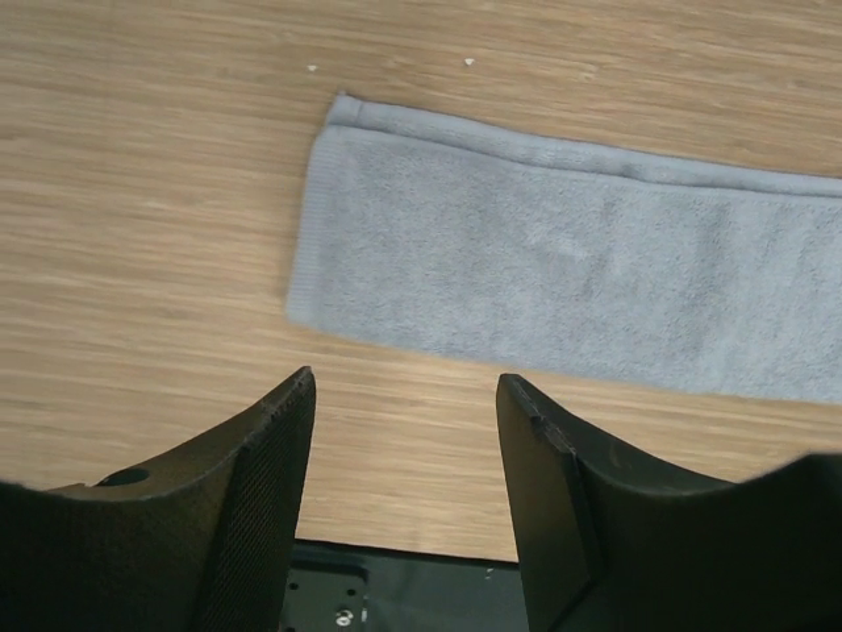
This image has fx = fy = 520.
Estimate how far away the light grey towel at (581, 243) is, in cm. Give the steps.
Actual span ≈ 13.1 cm
Edges: (560, 372), (598, 146)
Span in the image = √((598 − 560)² + (372 − 146)²) = 229 px
Distance = focal length × actual span ÷ span in the image = 520 × 13.1 ÷ 229 = 29.7 cm
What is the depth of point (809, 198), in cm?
28.6
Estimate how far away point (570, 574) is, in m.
0.085
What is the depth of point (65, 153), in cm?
28.2
